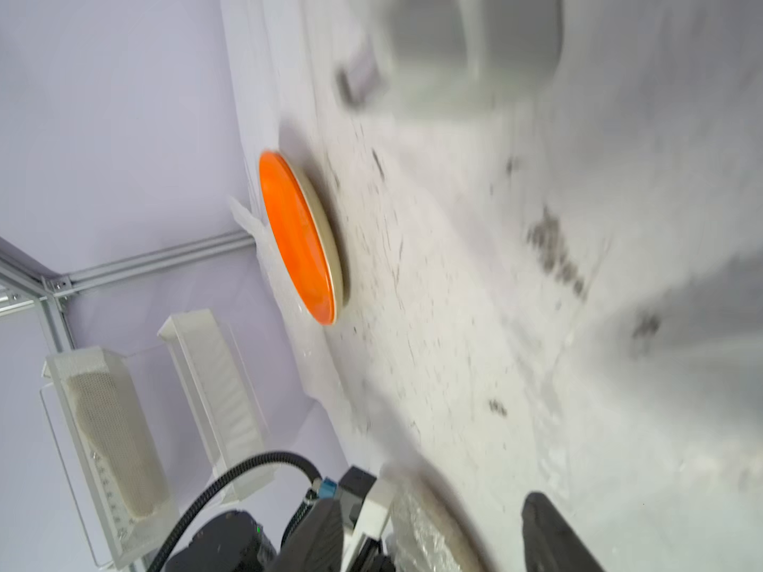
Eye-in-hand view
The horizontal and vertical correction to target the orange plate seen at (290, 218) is 13.8 cm left and 1.1 cm up.
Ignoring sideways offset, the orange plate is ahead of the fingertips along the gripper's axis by 29.2 cm.
